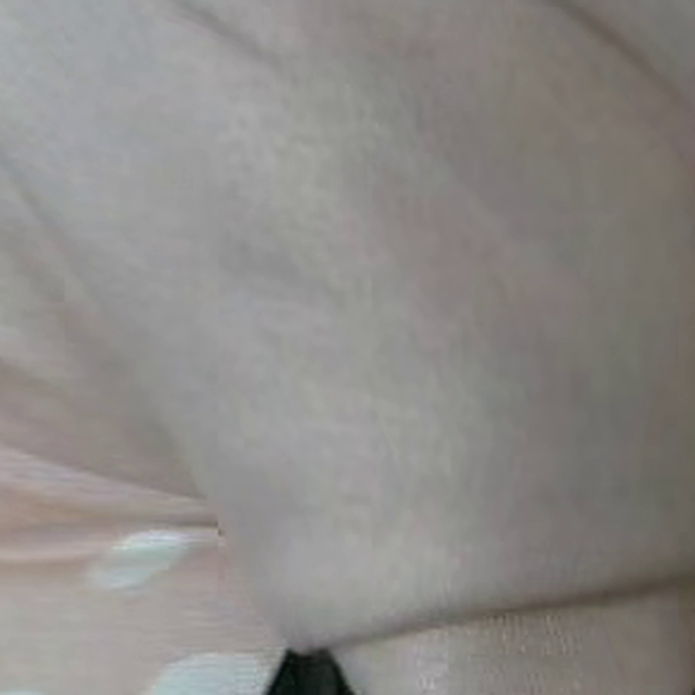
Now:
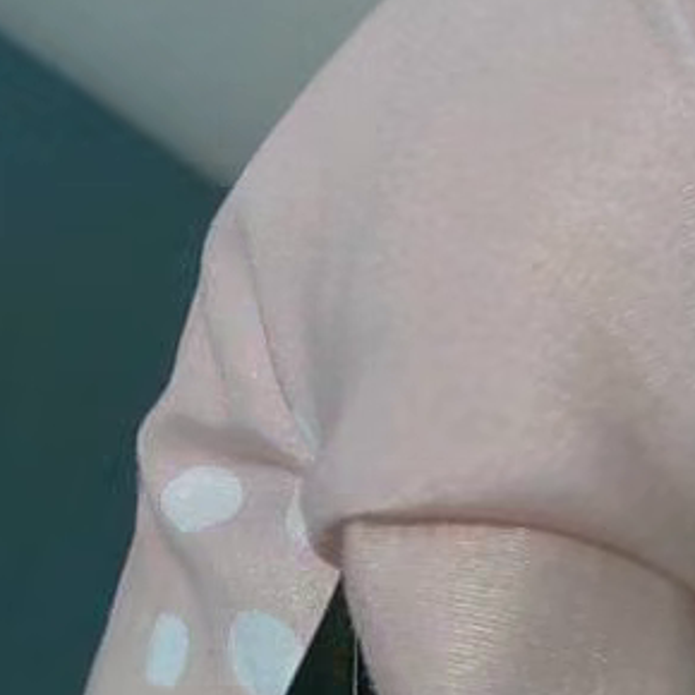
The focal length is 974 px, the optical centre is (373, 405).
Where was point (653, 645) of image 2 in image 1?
moved
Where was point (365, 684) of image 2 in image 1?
on the gripper
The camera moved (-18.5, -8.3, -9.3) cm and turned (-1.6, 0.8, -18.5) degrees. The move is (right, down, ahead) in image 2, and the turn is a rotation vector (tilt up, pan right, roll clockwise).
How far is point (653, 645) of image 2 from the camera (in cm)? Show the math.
Same point in image 1: it moved, so can't triangulate
Depth ~ 6.7 cm
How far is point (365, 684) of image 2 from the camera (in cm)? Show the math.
Same point in image 1: it moves with the camera, so can't triangulate
Depth ~ 7.1 cm
